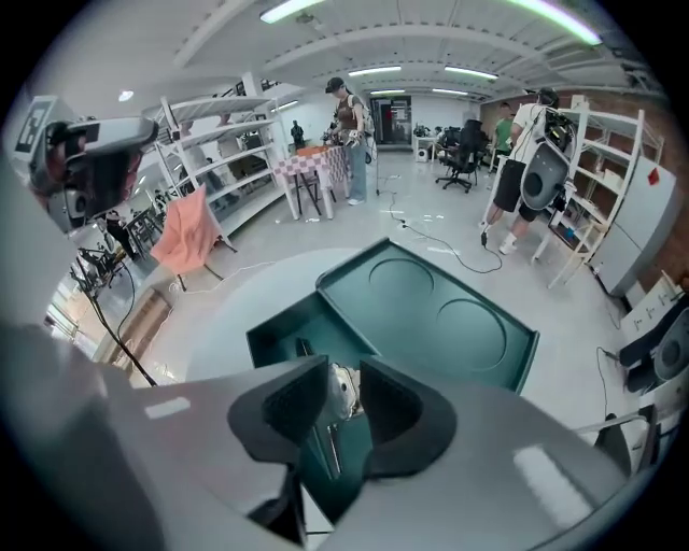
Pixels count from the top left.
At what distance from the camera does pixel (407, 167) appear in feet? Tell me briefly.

Around 11.4 feet.

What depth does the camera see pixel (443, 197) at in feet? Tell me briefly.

About 6.7 feet.

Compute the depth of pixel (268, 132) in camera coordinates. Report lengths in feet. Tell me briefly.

Its depth is about 7.5 feet.

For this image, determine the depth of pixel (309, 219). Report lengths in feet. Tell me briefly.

Close to 6.7 feet.

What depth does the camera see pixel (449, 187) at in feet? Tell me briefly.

7.6 feet.

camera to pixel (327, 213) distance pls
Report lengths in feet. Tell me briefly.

Looks like 6.2 feet.

